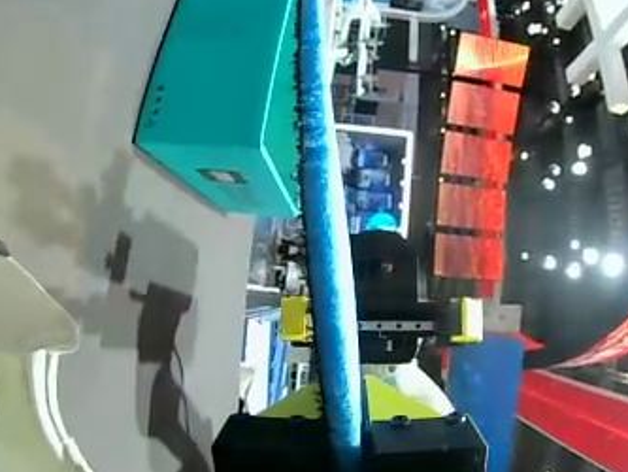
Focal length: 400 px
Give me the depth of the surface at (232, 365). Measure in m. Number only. 0.86
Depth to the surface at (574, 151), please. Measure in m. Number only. 5.09
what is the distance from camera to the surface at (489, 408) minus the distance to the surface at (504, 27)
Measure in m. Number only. -4.19
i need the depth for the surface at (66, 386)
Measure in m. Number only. 0.28
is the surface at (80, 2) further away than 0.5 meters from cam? Nope.
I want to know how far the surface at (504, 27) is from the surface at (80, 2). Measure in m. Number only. 8.19
